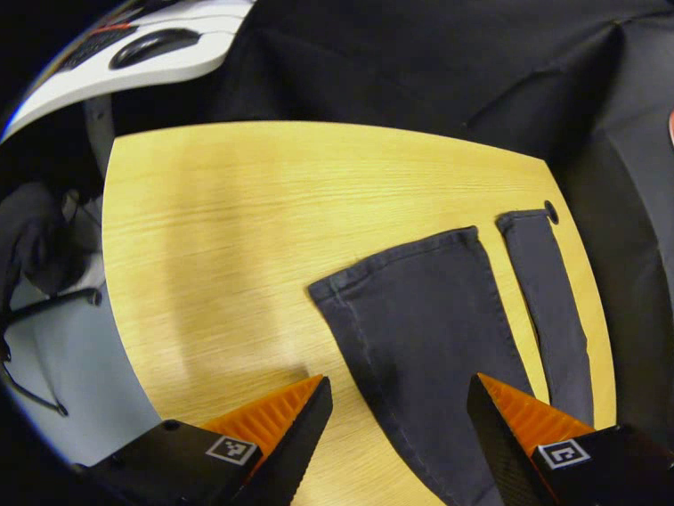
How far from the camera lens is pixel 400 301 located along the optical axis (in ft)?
0.684

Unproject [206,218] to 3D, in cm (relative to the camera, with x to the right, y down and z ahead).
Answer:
(-9.0, -2.6, 17.8)

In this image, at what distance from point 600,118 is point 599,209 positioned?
0.815 ft

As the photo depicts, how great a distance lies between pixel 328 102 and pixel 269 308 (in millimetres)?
682

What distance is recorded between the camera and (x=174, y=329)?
146mm

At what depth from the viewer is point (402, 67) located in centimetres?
54.0

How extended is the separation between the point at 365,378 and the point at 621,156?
0.669m

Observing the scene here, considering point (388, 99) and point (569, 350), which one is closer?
point (569, 350)

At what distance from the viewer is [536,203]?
15.44 inches

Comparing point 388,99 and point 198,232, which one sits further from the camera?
point 388,99

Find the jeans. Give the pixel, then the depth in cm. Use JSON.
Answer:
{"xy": [428, 336], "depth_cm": 20.6}

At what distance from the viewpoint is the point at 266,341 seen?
16.5 centimetres

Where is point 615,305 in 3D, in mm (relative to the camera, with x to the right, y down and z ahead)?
(623, 130, 404)

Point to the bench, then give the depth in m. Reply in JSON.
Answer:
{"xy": [223, 237], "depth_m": 0.178}

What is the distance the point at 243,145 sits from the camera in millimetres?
208

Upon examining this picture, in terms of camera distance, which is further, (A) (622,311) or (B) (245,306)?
(A) (622,311)

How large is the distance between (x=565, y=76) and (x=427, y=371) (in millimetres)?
779

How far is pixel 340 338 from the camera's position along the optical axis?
182 millimetres

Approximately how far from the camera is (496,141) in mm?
643
